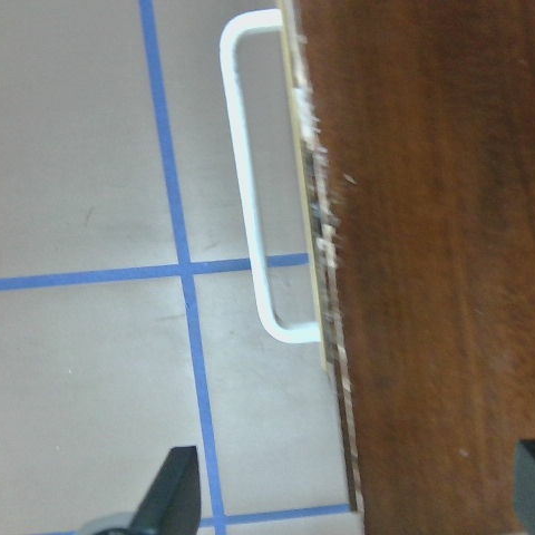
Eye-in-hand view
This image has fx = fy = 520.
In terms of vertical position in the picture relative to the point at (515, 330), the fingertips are further down.
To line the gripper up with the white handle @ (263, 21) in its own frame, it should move 3.7 centimetres to the left and 16.6 centimetres up.
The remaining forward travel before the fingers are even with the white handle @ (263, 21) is 10.9 centimetres.
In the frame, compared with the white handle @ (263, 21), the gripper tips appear lower.
